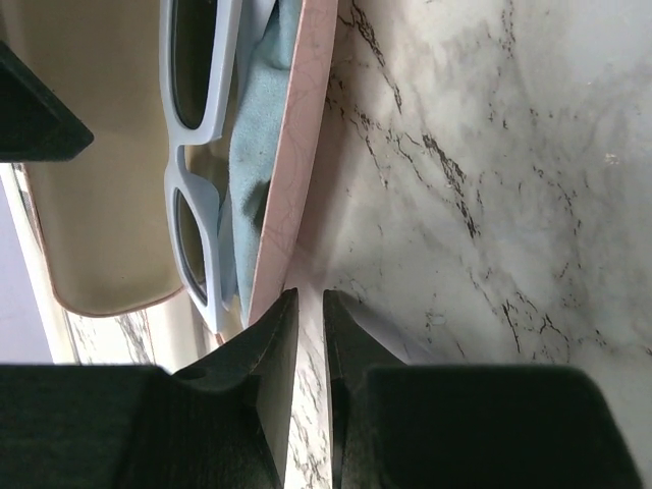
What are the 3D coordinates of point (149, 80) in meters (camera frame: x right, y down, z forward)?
(-0.068, -0.064, 0.150)

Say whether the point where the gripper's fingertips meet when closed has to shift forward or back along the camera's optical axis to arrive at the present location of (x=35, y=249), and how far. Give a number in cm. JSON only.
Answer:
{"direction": "forward", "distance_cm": 33.5}

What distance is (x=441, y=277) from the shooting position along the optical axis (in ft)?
0.384

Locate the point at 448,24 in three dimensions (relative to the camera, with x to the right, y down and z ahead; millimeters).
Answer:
(29, -55, 96)

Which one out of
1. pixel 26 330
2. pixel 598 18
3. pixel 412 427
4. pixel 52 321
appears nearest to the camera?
pixel 412 427

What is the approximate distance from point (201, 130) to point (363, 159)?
5.0 cm

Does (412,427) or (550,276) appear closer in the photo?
(412,427)

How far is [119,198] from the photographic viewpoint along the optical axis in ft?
0.516

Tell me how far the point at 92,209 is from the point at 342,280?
3.92 inches

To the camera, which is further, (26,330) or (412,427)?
(26,330)

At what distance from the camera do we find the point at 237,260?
13.6cm

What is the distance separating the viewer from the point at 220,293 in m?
0.152

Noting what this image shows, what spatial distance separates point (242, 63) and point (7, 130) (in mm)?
67

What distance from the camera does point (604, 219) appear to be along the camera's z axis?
0.279 ft

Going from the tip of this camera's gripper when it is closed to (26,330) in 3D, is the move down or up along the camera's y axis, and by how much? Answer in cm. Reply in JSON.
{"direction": "down", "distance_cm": 9.7}

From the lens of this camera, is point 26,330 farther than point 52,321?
Yes

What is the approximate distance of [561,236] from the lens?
92 mm

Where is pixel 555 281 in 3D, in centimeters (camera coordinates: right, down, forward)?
(5.5, 0.8, 9.5)

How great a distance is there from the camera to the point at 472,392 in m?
0.032

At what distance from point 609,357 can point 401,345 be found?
60 millimetres

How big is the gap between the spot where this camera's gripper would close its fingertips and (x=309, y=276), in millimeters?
13

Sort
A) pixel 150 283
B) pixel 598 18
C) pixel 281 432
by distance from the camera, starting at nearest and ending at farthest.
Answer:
pixel 598 18 → pixel 281 432 → pixel 150 283

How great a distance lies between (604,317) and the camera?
0.090 metres

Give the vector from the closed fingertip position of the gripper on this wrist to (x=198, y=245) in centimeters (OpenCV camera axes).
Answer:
(-4.7, -2.1, 1.4)

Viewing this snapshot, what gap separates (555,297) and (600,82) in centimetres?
4.9

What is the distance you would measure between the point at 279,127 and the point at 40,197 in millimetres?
92

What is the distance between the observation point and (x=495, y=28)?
0.090m
